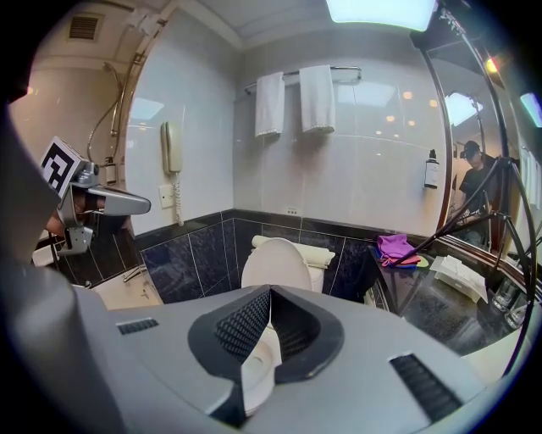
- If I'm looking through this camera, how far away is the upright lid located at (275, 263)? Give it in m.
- 0.546 metres
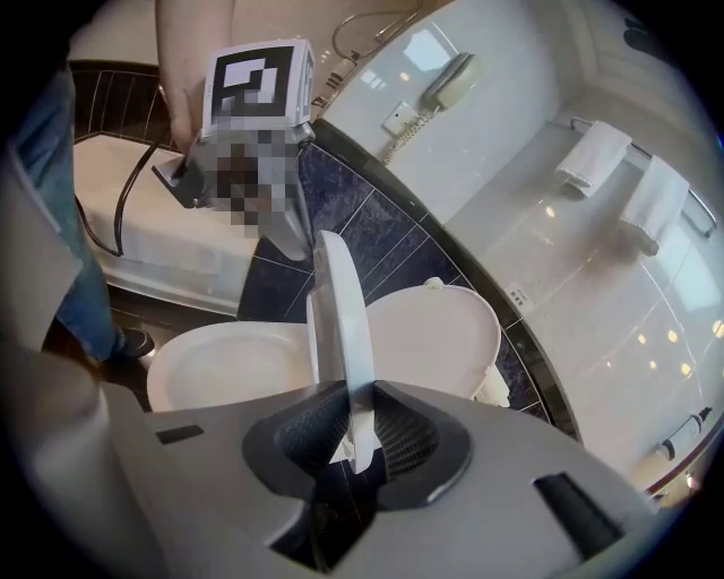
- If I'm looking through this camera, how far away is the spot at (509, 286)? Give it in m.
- 0.425 metres
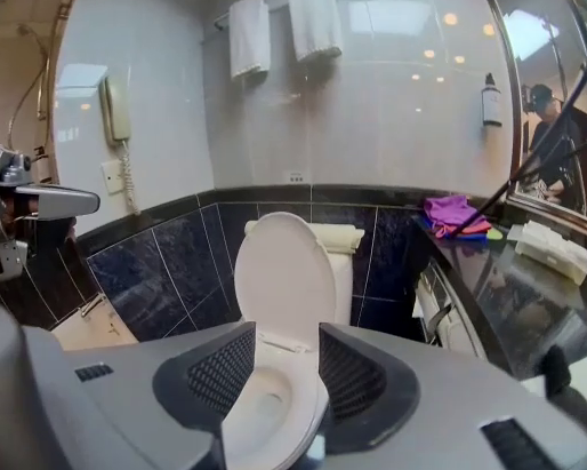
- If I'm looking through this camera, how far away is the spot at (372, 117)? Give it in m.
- 0.445 metres
